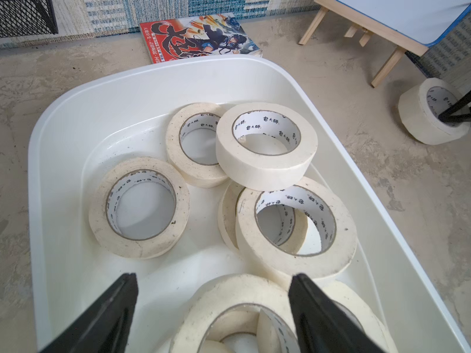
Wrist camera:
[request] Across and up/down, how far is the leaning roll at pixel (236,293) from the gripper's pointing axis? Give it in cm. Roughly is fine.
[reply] right 1 and down 6
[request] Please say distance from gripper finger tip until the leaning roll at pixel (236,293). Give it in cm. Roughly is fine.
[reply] 7
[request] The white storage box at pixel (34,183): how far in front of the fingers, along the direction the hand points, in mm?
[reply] 87
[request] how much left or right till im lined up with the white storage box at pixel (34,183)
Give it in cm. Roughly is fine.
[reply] left 16
